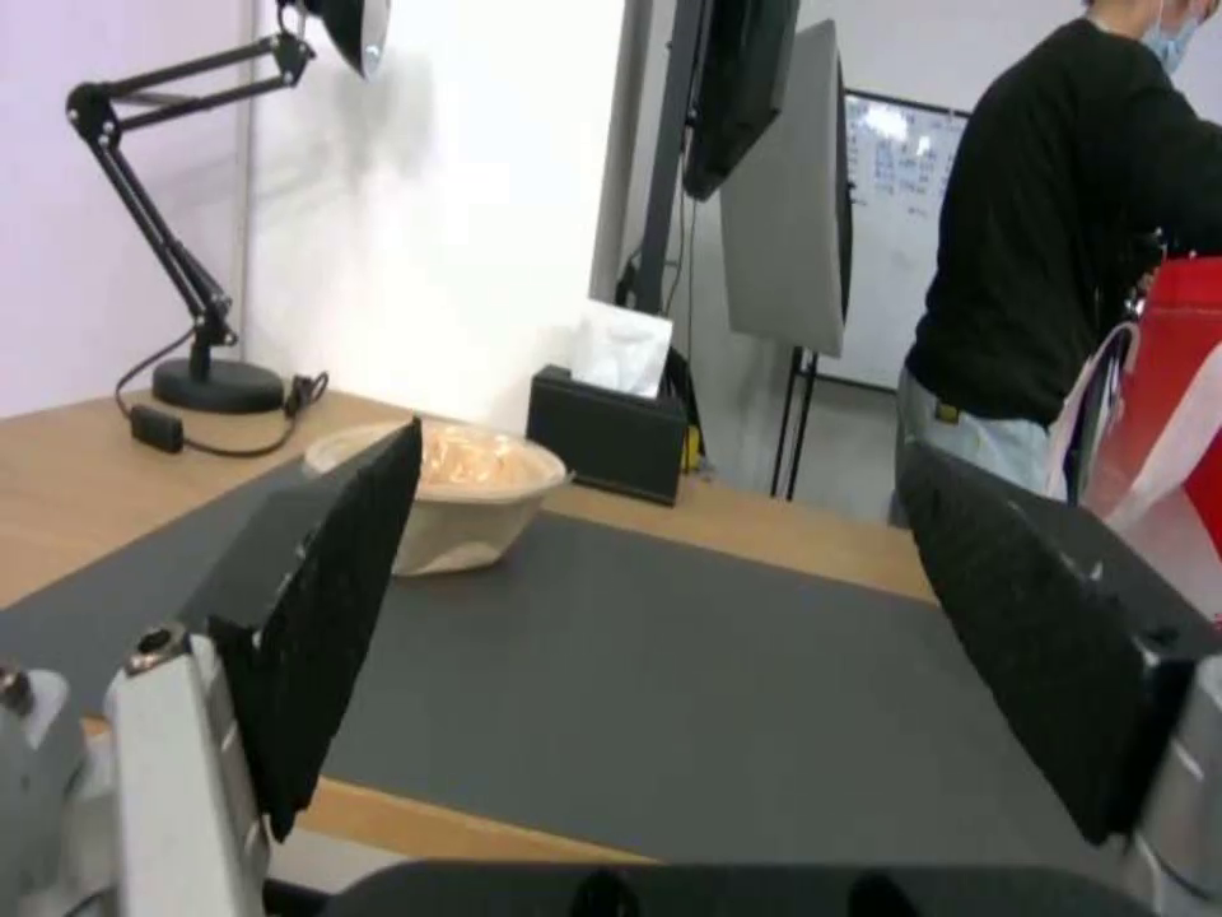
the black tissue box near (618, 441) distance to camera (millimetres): 768
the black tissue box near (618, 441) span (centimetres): 19.2
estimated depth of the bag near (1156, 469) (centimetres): 38.9
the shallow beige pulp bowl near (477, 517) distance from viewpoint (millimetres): 469
